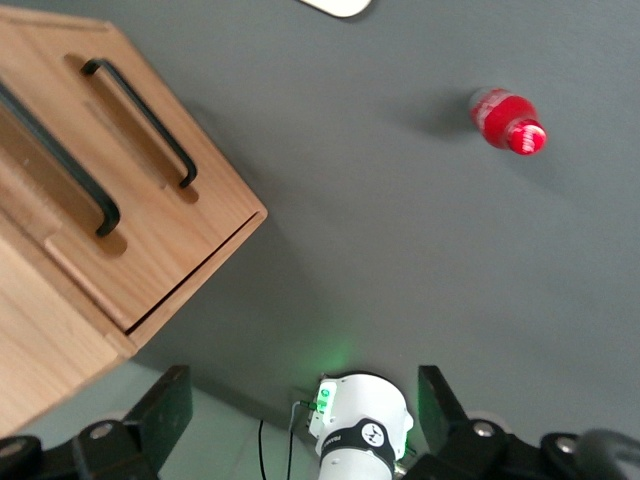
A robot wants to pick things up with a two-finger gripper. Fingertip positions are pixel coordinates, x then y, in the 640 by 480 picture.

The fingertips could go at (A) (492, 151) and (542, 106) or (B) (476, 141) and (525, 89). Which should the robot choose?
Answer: A

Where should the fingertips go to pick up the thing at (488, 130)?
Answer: [[489, 152], [539, 101]]

